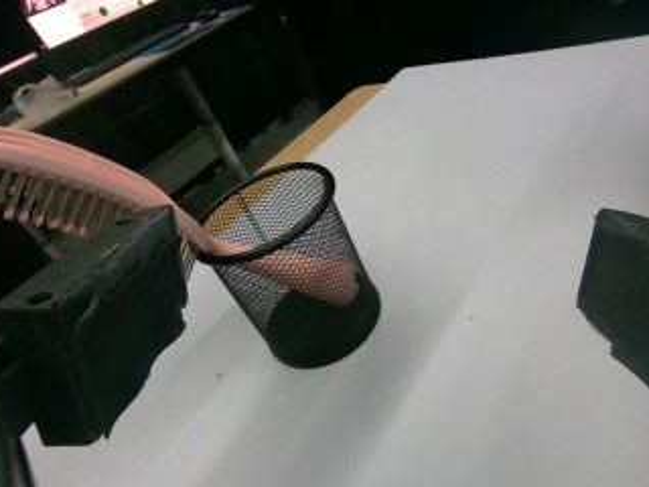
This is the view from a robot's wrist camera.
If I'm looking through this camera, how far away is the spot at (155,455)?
around 27.6 cm

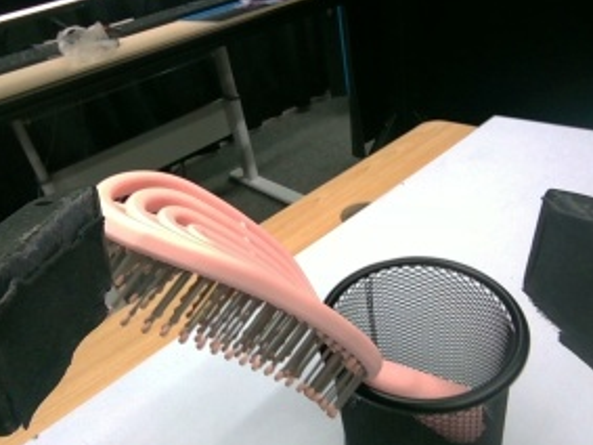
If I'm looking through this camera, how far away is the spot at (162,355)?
around 34.7 cm

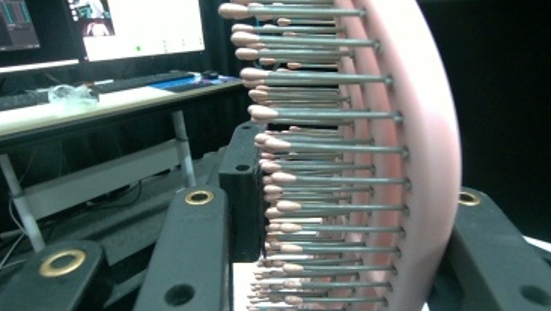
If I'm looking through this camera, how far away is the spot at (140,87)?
around 140.7 cm

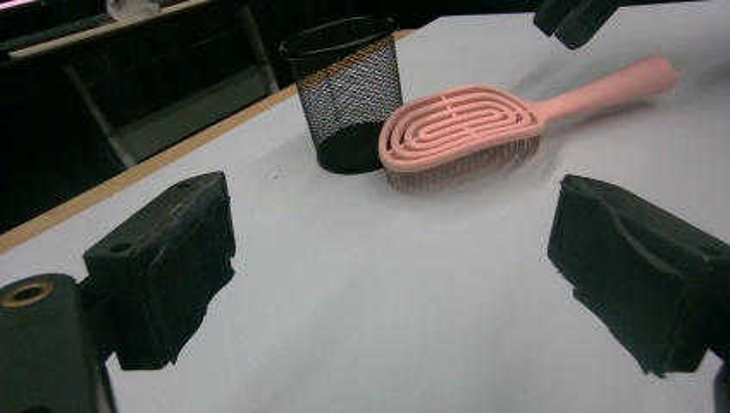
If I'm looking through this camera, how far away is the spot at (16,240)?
around 36.7 cm

